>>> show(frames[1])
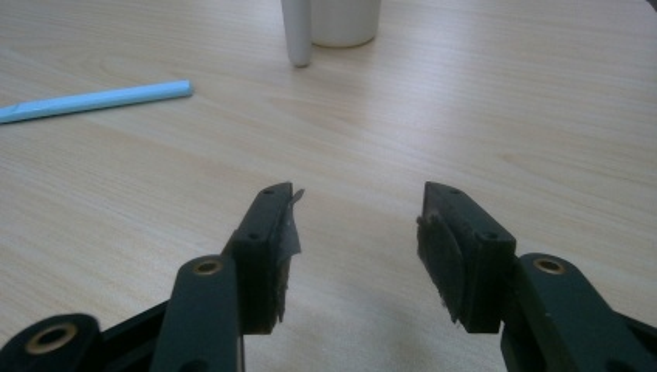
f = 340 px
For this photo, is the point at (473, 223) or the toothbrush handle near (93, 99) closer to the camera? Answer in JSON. {"result": "point at (473, 223)"}
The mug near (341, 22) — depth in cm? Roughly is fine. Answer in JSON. {"result_cm": 26}
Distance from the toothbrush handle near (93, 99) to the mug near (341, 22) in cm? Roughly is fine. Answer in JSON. {"result_cm": 18}
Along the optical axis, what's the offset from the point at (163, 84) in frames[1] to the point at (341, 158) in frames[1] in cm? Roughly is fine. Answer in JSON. {"result_cm": -4}
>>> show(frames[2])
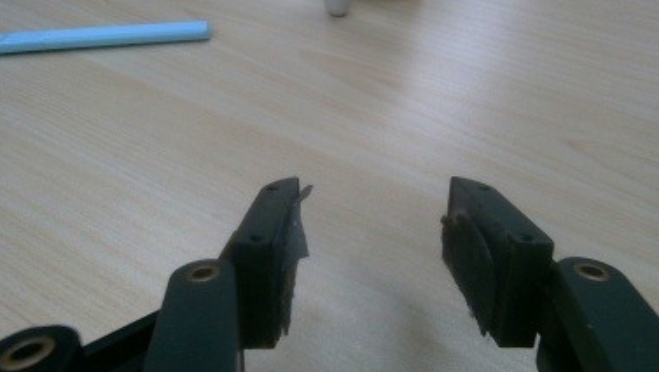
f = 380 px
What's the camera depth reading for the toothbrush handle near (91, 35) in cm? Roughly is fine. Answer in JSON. {"result_cm": 21}
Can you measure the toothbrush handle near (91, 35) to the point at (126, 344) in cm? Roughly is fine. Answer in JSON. {"result_cm": 20}
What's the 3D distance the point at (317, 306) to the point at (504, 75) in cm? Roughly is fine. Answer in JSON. {"result_cm": 16}
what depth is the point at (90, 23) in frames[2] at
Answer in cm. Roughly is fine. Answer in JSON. {"result_cm": 23}
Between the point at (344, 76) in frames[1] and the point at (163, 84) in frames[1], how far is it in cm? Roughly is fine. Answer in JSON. {"result_cm": 12}
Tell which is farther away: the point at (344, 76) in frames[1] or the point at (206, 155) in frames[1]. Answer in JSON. {"result": "point at (344, 76) in frames[1]"}
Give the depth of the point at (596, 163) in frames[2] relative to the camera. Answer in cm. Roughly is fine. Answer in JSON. {"result_cm": 17}
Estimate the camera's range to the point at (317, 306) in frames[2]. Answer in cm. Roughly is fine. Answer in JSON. {"result_cm": 12}
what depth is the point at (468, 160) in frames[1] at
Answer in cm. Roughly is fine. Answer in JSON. {"result_cm": 18}
